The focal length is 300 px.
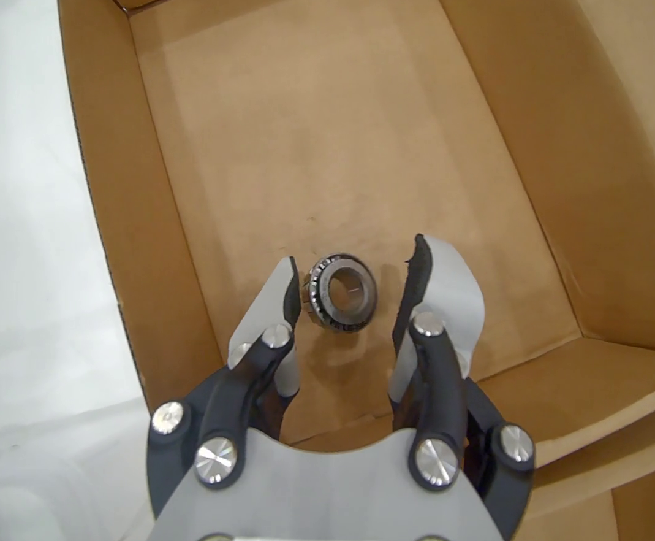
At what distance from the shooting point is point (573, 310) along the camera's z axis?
152 mm

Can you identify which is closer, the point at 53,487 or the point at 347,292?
the point at 347,292

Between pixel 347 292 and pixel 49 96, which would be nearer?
pixel 347 292

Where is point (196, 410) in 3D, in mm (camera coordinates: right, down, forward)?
(-34, 36, 77)

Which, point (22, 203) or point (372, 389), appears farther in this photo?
point (22, 203)

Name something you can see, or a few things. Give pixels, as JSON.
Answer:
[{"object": "small steel bearing", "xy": [340, 301]}]

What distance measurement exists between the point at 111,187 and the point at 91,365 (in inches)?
4.77

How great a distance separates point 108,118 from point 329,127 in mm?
113

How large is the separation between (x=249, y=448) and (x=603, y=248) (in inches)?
6.50

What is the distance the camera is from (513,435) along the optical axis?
2.54 inches

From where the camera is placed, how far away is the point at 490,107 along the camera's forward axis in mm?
161

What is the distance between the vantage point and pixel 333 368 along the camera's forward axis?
0.539 ft

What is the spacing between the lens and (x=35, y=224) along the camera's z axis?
0.19 m

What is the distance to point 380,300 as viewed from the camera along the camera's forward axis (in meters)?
0.16

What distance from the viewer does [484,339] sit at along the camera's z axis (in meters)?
0.16

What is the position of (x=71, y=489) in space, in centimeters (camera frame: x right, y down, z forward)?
(-16.3, 13.9, 18.0)

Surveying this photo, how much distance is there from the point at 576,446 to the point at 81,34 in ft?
0.92

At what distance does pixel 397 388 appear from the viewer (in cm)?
8.9
